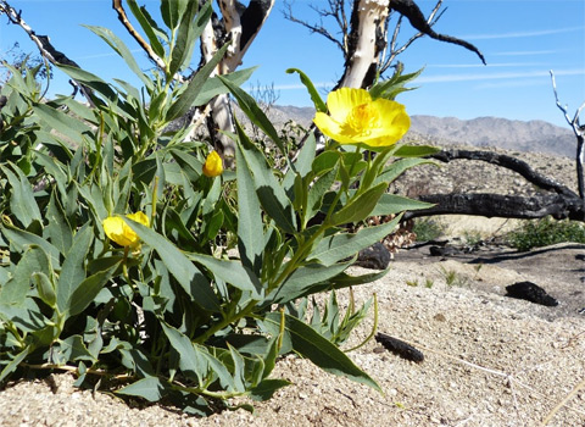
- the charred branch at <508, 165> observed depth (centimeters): 338.7
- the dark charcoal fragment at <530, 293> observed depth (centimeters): 200.9
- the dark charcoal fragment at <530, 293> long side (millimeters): 118
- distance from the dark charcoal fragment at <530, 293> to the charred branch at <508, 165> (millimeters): 1450
